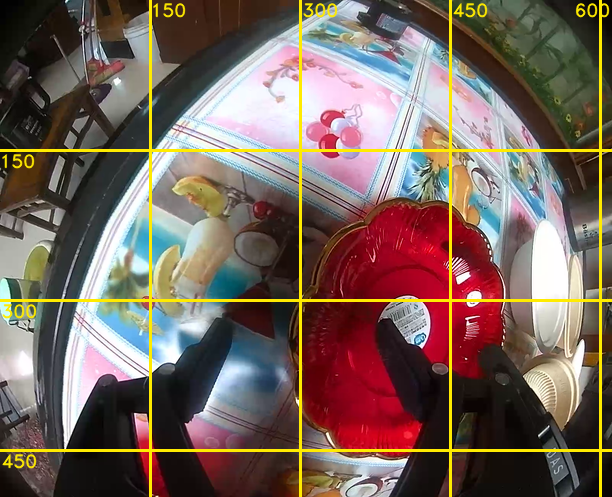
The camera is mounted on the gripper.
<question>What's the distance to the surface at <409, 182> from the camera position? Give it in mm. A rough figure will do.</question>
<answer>154</answer>
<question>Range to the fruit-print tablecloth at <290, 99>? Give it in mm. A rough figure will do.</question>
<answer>147</answer>
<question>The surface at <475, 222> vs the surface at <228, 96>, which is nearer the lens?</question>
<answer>surface at <228, 96></answer>
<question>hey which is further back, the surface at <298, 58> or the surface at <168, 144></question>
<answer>surface at <298, 58></answer>
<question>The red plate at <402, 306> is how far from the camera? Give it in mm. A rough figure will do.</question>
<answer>138</answer>
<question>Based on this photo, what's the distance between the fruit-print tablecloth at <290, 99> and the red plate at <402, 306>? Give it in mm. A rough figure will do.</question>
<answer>165</answer>
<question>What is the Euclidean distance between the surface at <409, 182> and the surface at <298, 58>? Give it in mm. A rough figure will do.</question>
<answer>150</answer>
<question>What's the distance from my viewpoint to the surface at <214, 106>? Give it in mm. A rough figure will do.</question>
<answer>136</answer>
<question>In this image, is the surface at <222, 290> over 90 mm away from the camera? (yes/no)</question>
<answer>Yes.</answer>
